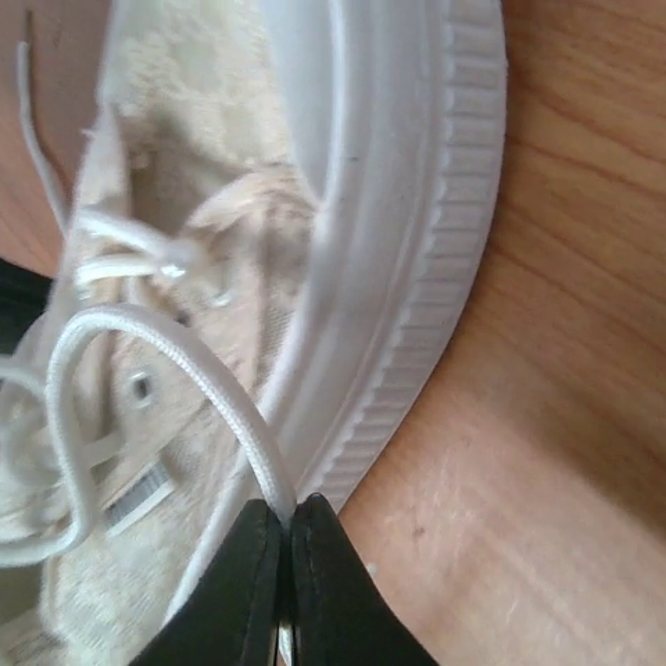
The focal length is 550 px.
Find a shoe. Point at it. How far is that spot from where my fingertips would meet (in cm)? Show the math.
Where the fingertips would meet: pixel (285, 524), depth ≈ 9.5 cm
Shoe: pixel (95, 569), depth ≈ 12.6 cm
Ahead = object depth − fingertip depth = 12.6 − 9.5 = 3.1 cm
Right of the fingertips ≈ -4.4 cm
Down from the fingertips ≈ 2.2 cm
Distance = √(ahead² + right² + down²) = √(3.1² + (-4.4)² + 2.2²) = 5.8 cm
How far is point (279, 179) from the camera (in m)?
0.09
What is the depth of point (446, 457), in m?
0.12
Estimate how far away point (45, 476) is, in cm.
13.1
